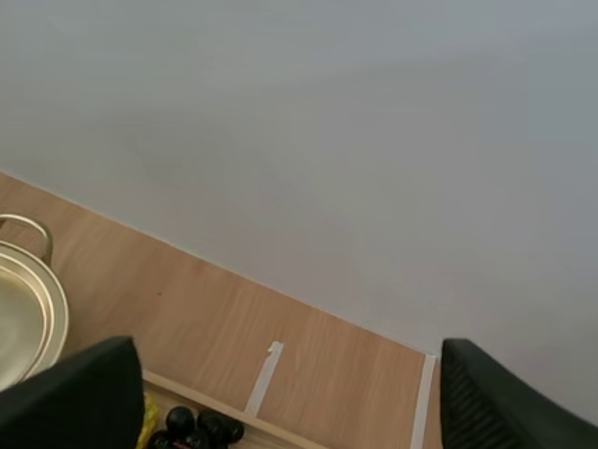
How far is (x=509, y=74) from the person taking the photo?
1.122 ft

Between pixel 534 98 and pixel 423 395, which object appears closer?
pixel 534 98

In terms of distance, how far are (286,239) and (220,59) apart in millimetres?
190

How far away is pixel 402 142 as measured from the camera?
1.341 ft

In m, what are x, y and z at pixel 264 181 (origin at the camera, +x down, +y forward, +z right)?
(-0.038, 0.489, -0.030)

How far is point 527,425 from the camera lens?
7.3 cm

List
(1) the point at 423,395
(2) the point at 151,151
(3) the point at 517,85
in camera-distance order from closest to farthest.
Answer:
(3) the point at 517,85 < (2) the point at 151,151 < (1) the point at 423,395

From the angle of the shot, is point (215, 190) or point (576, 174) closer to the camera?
point (576, 174)

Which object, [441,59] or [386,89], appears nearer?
[441,59]

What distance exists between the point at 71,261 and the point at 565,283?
1.549 ft

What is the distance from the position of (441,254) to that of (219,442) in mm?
246

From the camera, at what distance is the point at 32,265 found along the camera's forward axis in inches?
18.50

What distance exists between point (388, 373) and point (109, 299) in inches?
11.50

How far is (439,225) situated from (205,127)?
0.216 meters

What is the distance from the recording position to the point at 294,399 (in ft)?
1.727

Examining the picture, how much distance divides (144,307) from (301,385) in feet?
0.569

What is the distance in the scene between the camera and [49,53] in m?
0.469

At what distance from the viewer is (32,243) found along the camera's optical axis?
0.566m

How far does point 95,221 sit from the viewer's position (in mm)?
601

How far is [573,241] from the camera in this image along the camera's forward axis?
418 millimetres

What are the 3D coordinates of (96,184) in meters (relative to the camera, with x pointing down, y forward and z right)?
(-0.041, 0.573, -0.205)

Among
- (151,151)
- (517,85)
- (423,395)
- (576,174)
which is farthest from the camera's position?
(423,395)

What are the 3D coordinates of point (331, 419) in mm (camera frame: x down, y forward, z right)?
(187, 522, 32)
